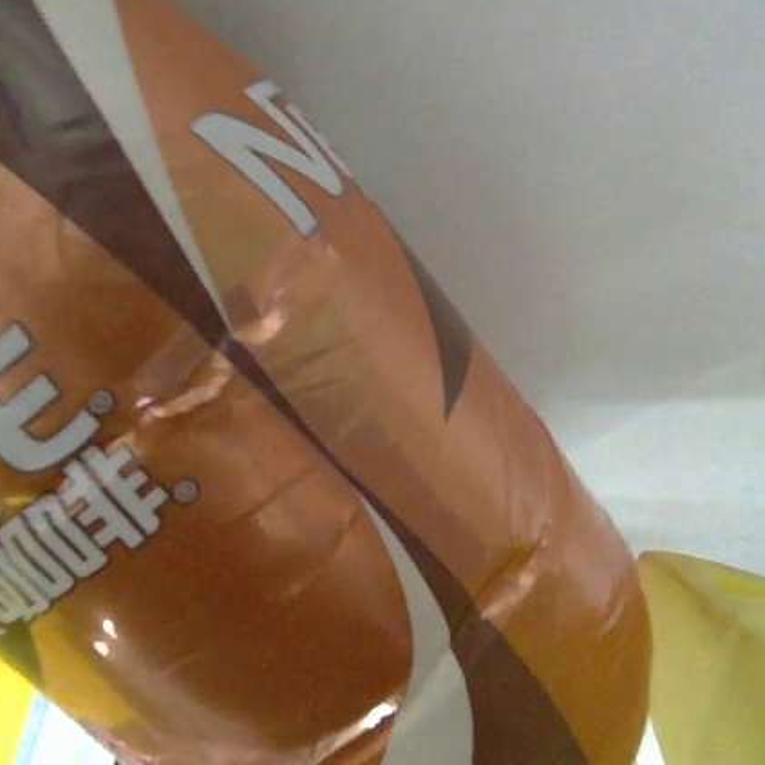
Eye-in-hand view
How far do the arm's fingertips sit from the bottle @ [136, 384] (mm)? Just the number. 50
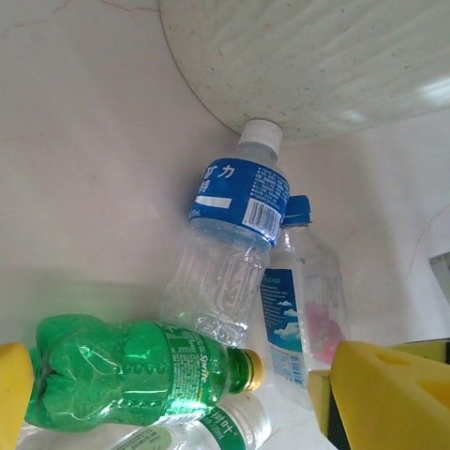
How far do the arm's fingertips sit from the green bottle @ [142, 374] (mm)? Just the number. 114
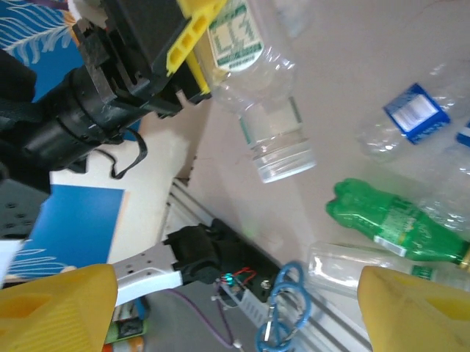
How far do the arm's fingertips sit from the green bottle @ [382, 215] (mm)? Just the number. 270
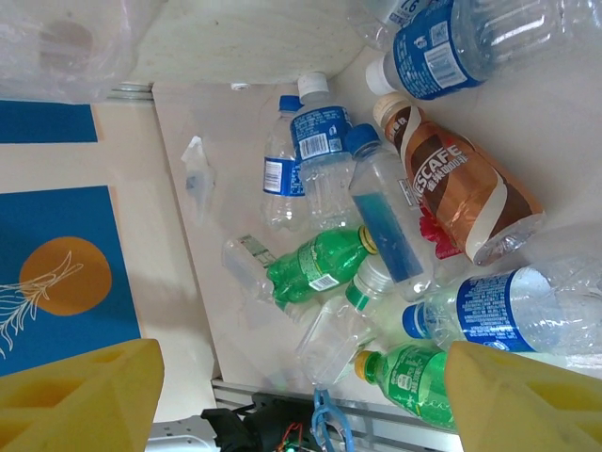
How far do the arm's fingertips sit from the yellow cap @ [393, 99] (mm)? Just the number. 273
